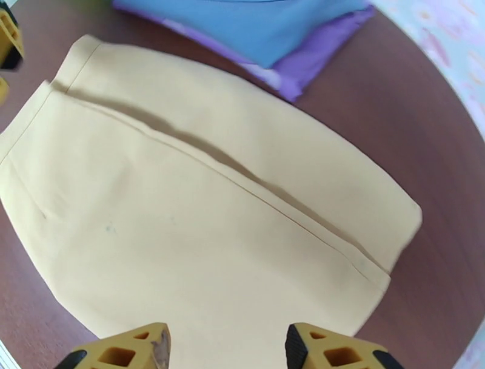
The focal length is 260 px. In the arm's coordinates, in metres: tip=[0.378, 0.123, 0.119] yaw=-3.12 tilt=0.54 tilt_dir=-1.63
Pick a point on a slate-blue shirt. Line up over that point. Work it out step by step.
Slate-blue shirt: pixel (254, 22)
Spot straight below the gripper: (231, 271)
Gap right in the image: about 0.017 m
Gap up in the image: about 0.186 m
Image right, in the arm's axes = (cos(yaw), sin(yaw)) = (cos(-3.12), sin(-3.12)) = (-1.000, -0.022)
Image up, in the arm's axes = (-sin(yaw), cos(yaw)) = (0.022, -1.000)
Move = gap right * image right + gap up * image up = 0.017 * (-1.000, -0.022) + 0.186 * (0.022, -1.000) = (-0.013, -0.186) m
Goal = tip + move = (0.378, 0.123) + (-0.013, -0.186) = (0.365, -0.063) m
Length of the move = sqrt((-0.013)^2 + (-0.186)^2) = 0.186 m
Lined up before the move (within 0.02 m)? 0.186 >= 0.02, so no
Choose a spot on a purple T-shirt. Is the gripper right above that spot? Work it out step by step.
Purple T-shirt: pixel (318, 52)
Spot straight below the gripper: (231, 271)
Gap right in the image: about 0.078 m
Gap up in the image: about 0.187 m
Image right, in the arm's axes = (cos(yaw), sin(yaw)) = (cos(-3.12), sin(-3.12)) = (-1.000, -0.022)
Image up, in the arm's axes = (-sin(yaw), cos(yaw)) = (0.022, -1.000)
Move = gap right * image right + gap up * image up = 0.078 * (-1.000, -0.022) + 0.187 * (0.022, -1.000) = (-0.074, -0.189) m
Goal = tip + move = (0.378, 0.123) + (-0.074, -0.189) = (0.304, -0.066) m
Length of the move = sqrt((-0.074)^2 + (-0.189)^2) = 0.203 m
Lined up (within 0.02 m)? 0.203 >= 0.02, so no
